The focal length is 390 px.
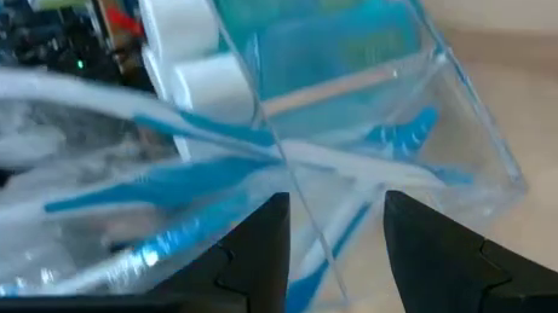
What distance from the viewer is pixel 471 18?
0.129 m

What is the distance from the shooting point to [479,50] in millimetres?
130

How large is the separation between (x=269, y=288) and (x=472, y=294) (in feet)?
0.115

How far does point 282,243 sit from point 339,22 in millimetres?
101

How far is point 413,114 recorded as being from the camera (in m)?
0.154

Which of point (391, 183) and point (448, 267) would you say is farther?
point (391, 183)

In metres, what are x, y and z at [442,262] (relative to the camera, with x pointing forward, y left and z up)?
(0.074, -0.031, -0.020)

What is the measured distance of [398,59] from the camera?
0.501ft

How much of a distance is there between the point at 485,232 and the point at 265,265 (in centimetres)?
12.3

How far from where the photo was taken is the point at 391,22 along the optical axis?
0.496 feet

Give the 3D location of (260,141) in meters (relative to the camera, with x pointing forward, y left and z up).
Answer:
(0.148, 0.006, 0.006)

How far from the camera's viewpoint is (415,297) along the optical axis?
0.088 m

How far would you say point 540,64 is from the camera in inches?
4.45

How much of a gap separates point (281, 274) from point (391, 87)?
0.097 metres

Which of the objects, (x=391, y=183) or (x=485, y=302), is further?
(x=391, y=183)

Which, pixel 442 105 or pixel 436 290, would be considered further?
pixel 442 105

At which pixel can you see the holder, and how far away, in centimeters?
[406,88], 15.4 centimeters

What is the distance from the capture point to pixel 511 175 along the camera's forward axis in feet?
0.445
